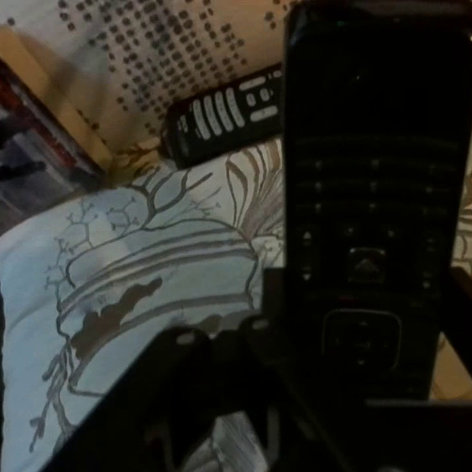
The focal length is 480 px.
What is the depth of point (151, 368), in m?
0.10
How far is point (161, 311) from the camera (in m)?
0.26
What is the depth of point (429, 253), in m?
0.15
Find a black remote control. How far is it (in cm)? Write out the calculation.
Position in the image: (377, 102)
Edge pixels: (285, 191), (460, 200)
Apparent size = √((460 - 285)² + (200 - 191)²) = 175 px
True size ≈ 5.2 cm
Depth = focal length · true size / apparent size = 480 · 5.2 / 175 = 14.3 cm
